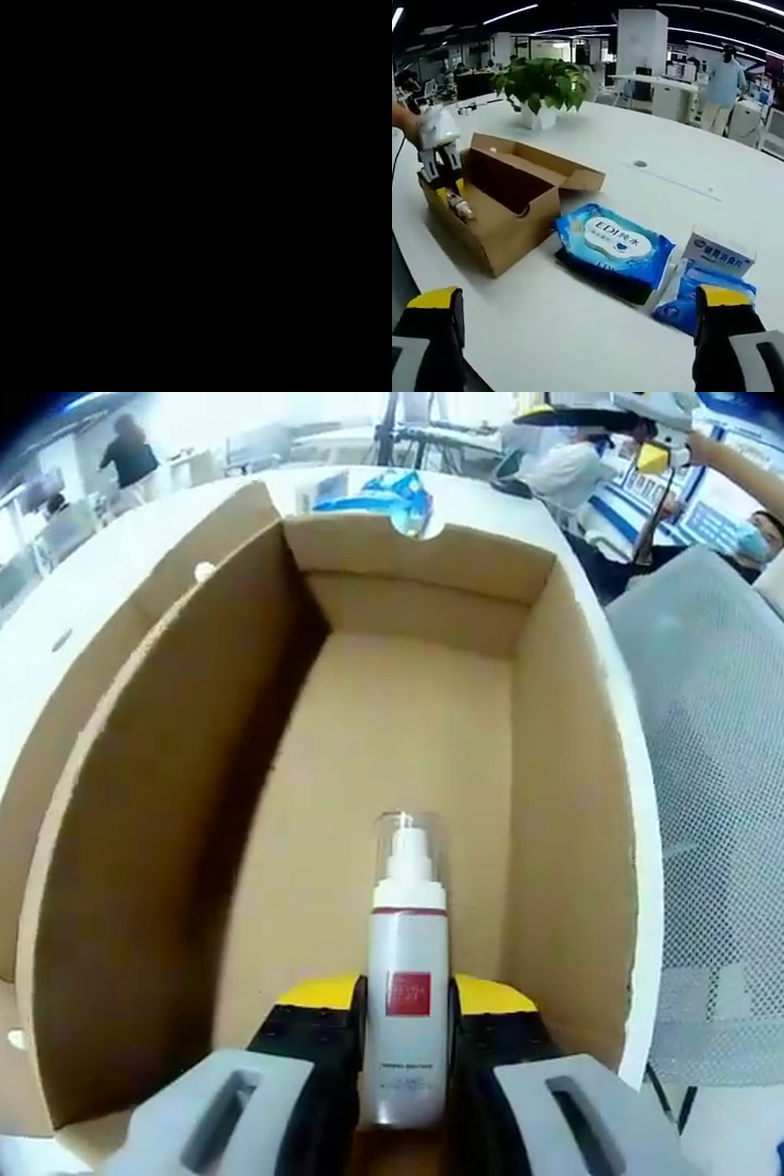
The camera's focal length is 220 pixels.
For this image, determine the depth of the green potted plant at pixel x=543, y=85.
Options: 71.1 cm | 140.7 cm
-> 71.1 cm
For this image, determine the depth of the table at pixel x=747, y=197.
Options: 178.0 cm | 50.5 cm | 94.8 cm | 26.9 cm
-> 50.5 cm
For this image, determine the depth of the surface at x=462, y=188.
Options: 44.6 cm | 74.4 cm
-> 44.6 cm
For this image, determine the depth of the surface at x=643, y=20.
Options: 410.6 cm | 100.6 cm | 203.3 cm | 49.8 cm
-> 410.6 cm
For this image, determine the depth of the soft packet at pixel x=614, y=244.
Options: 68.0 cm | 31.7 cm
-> 31.7 cm
